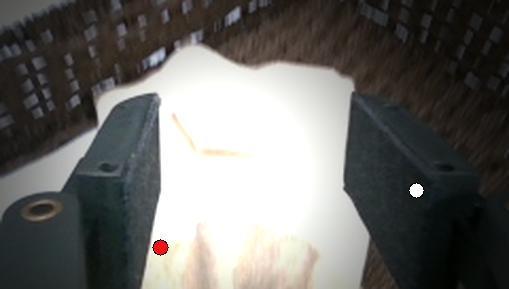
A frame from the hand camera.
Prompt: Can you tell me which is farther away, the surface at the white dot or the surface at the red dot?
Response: surface at the red dot

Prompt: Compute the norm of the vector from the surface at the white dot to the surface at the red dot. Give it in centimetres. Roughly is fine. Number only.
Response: 11

